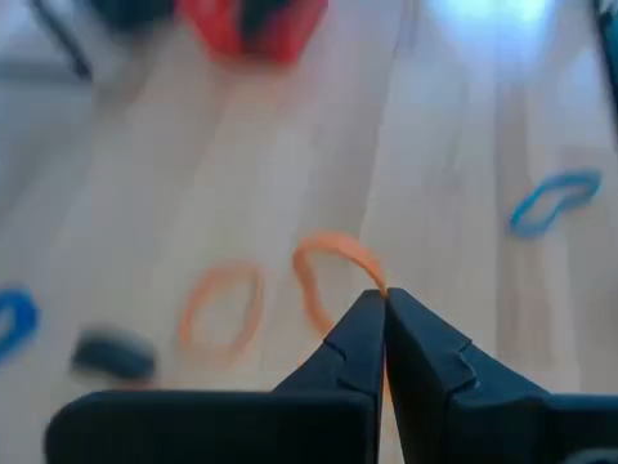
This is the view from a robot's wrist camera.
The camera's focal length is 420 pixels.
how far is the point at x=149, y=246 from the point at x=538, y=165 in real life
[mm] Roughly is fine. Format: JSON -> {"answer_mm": 299}
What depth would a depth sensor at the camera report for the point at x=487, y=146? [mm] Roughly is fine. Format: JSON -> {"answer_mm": 323}
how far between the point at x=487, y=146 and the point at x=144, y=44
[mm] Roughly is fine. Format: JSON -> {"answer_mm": 368}
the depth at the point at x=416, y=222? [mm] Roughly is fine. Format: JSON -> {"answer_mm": 294}
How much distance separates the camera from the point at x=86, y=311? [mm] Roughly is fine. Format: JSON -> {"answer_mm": 292}
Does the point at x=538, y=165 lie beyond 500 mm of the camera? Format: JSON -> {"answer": false}
